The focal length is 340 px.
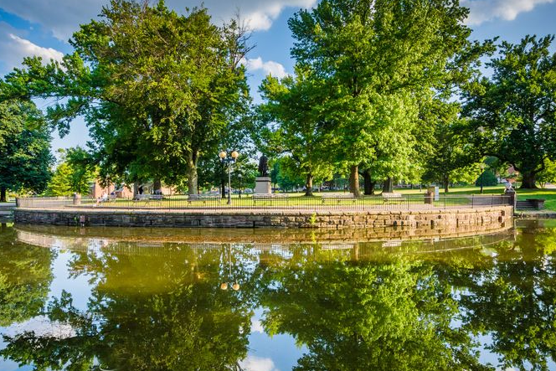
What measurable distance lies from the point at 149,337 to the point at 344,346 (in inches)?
128

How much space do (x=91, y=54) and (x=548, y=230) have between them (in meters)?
35.9

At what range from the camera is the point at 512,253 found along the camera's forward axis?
41.7 feet

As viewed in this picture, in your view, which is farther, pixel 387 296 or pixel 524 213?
pixel 524 213

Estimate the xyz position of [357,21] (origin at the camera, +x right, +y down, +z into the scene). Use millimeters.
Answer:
(5742, -12111, 25461)

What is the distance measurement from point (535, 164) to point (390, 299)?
121 feet

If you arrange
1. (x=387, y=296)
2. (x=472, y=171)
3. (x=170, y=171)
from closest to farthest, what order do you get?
(x=387, y=296) < (x=170, y=171) < (x=472, y=171)

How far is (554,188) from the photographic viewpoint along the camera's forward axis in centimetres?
4898

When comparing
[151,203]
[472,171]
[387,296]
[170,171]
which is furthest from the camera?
[472,171]

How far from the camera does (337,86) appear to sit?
25557 mm

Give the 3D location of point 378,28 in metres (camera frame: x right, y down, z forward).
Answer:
(7.98, -12.72, 27.96)

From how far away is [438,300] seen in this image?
25.3 feet

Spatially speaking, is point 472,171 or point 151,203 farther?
point 472,171

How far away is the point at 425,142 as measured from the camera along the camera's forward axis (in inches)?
1285

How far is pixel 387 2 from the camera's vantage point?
29.7 metres

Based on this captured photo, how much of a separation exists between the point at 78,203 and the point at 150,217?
10.9m

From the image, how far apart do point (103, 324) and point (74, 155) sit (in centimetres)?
2993

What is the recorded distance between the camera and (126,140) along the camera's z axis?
2942cm

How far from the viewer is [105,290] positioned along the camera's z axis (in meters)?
8.16

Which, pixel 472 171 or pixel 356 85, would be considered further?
pixel 472 171

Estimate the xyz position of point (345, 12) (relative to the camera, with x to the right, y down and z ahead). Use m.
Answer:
(5.85, -15.35, 30.52)

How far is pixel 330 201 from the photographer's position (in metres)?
23.2

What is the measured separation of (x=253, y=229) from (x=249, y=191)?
35474 millimetres
